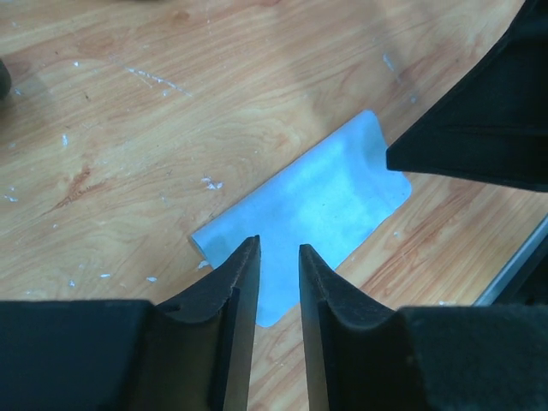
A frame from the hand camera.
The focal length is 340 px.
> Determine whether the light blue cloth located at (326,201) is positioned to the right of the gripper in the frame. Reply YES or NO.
YES
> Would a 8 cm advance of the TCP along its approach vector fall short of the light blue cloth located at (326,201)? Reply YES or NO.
NO
